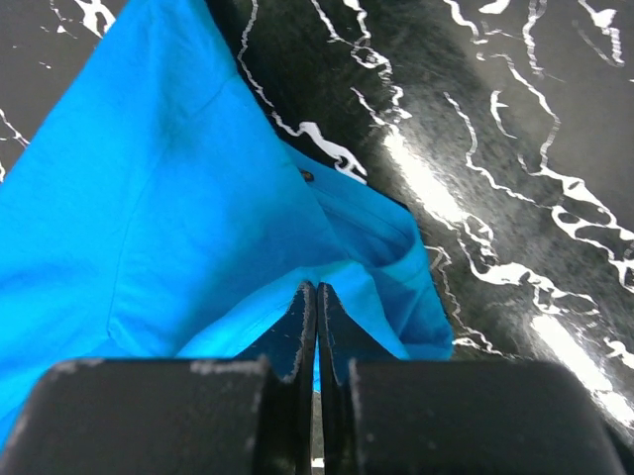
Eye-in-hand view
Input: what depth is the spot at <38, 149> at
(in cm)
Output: 22.9 centimetres.
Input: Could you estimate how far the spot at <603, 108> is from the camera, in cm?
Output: The camera is 20.0 centimetres from the spot at <603, 108>.
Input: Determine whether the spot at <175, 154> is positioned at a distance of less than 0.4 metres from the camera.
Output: yes
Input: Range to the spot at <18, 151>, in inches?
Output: The spot at <18, 151> sits about 9.3 inches away.
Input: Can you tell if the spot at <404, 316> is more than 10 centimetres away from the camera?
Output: yes
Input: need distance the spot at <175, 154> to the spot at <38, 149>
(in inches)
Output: Approximately 3.5 inches.
